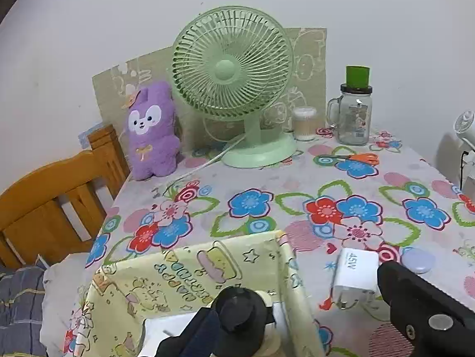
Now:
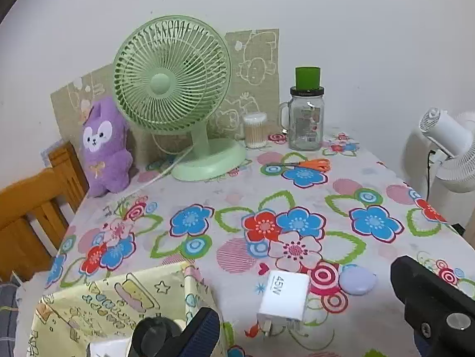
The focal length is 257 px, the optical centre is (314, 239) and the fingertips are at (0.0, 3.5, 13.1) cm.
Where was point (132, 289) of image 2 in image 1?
[217, 257]
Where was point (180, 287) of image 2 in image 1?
[269, 257]
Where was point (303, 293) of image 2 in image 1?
[375, 268]
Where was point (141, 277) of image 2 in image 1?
[229, 245]
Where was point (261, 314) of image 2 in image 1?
[338, 286]
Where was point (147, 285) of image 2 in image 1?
[235, 253]
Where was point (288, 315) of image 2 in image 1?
[364, 287]
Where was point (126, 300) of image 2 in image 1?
[206, 269]
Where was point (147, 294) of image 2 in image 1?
[233, 263]
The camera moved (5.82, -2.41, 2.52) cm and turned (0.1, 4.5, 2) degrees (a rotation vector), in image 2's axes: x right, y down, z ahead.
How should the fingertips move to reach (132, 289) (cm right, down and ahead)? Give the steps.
Same point in image 1: (217, 257)
Lens distortion: too large to triangulate
Estimated depth ≈ 17.9 cm
Right of the camera ≈ -15.9 cm
Down from the camera ≈ 4.4 cm
Offset = (right, down, depth) - fingertips = (-15.9, 4.4, 17.9) - (0.0, 3.5, 13.1) = (-15.9, 0.9, 4.8) cm
Between the fingers? no
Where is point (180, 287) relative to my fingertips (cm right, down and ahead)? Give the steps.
Same point in image 1: (269, 257)
Lens distortion: too large to triangulate
Estimated depth ≈ 19.7 cm
Right of the camera ≈ -11.5 cm
Down from the camera ≈ 4.2 cm
Offset = (right, down, depth) - fingertips = (-11.5, 4.2, 19.7) - (0.0, 3.5, 13.1) = (-11.5, 0.7, 6.6) cm
Between the fingers? no
